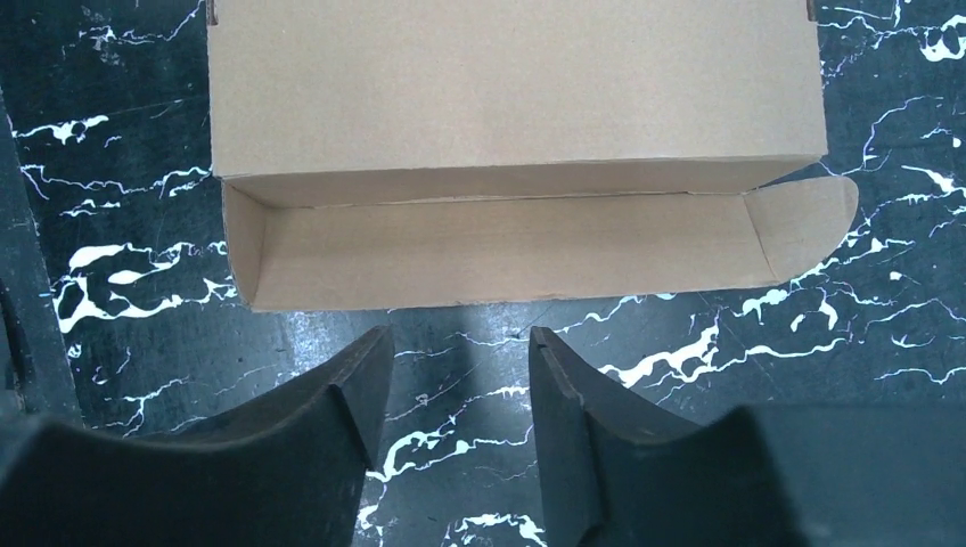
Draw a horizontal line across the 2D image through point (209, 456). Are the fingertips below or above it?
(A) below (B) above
(B)
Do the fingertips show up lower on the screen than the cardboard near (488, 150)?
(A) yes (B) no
(A)
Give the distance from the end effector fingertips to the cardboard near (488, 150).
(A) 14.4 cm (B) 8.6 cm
(B)
